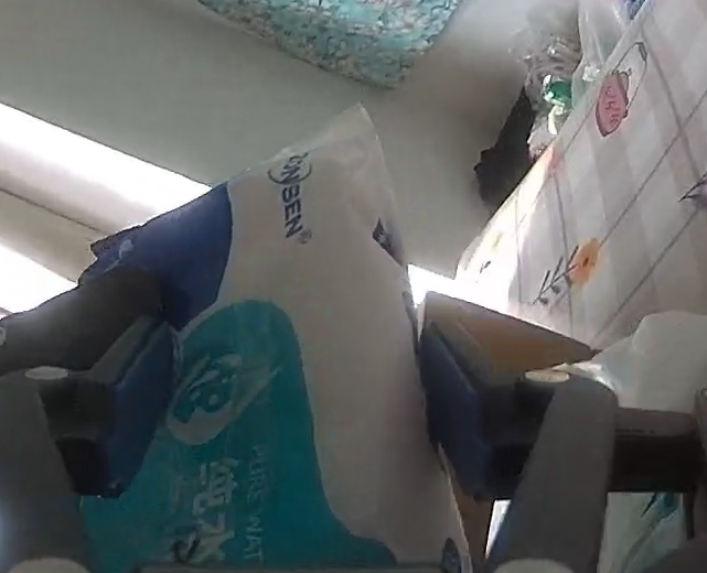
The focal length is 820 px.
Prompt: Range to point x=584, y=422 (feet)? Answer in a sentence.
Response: In this image, the depth of point x=584, y=422 is roughly 0.3 feet.

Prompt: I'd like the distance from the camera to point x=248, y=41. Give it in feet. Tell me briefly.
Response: The image puts point x=248, y=41 at a depth of 7.2 feet.

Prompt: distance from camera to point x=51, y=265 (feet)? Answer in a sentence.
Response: The estimated depth of point x=51, y=265 from the camera is 6.2 feet.

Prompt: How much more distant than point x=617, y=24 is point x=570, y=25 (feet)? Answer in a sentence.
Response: Taking point x=617, y=24 as the reference, point x=570, y=25 is farther away by 1.1 feet.

